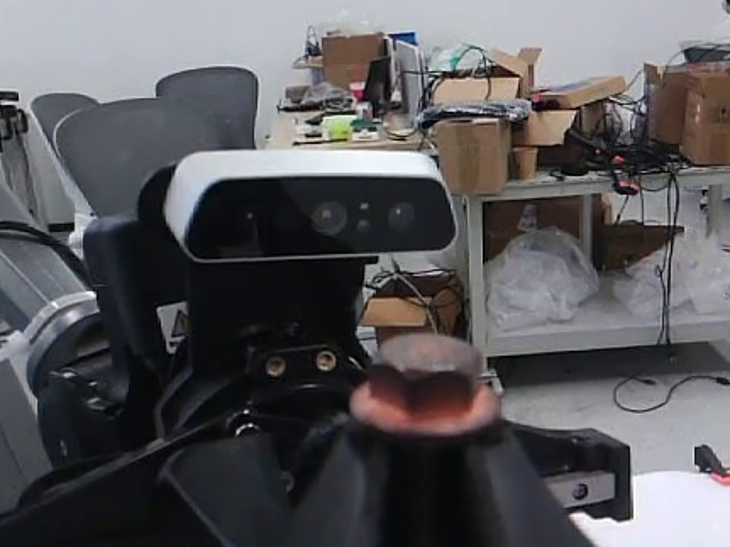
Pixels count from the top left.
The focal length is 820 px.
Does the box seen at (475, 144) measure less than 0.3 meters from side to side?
yes

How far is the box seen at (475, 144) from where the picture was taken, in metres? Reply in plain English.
2.23 meters.

